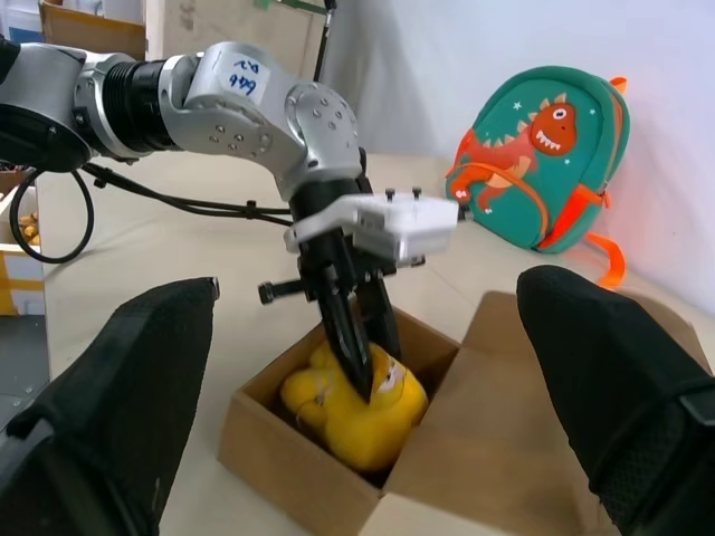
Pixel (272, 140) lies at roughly 260 millimetres from the camera.
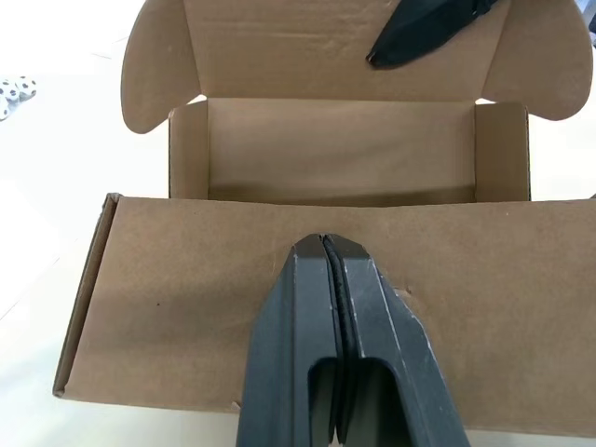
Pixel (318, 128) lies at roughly 207 millimetres from the camera.
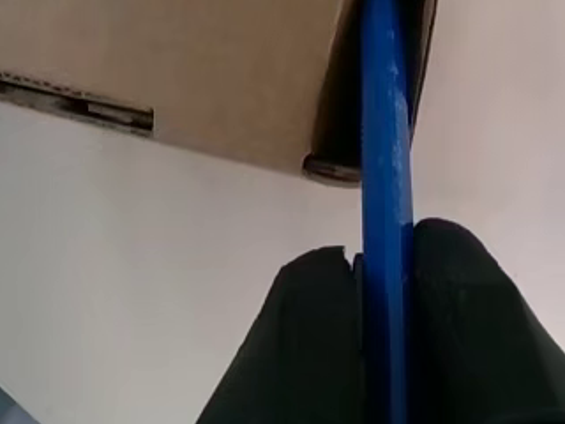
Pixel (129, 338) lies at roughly 187 millimetres from the camera.
